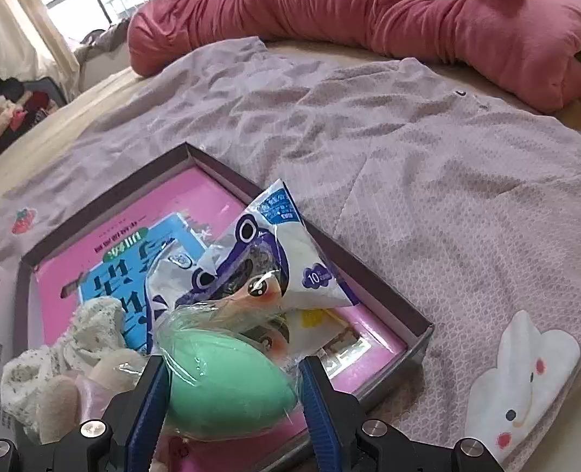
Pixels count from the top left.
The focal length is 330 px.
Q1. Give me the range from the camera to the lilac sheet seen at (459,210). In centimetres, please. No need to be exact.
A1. roughly 21 cm

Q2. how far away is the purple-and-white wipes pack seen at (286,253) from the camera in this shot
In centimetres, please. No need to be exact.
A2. roughly 15 cm

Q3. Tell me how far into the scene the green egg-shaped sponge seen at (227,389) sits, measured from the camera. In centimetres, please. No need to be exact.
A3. roughly 10 cm

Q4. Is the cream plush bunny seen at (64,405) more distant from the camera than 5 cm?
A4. yes

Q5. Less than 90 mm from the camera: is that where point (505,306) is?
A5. no

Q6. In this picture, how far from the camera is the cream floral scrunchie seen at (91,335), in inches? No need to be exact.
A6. roughly 6 in

